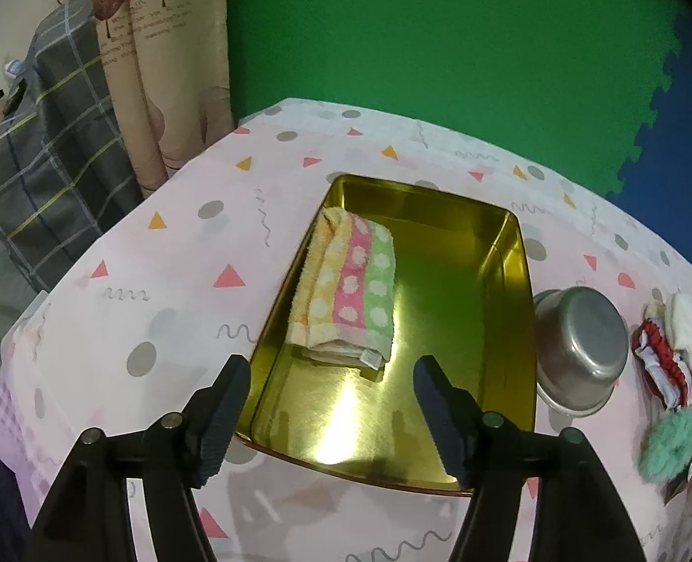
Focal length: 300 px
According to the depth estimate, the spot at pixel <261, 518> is 14.7 centimetres from the camera.
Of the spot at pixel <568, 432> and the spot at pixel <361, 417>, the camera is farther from the spot at pixel <361, 417>.
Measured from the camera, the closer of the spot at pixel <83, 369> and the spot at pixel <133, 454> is the spot at pixel <133, 454>.
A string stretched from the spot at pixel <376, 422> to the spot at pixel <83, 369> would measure 26.1 centimetres.
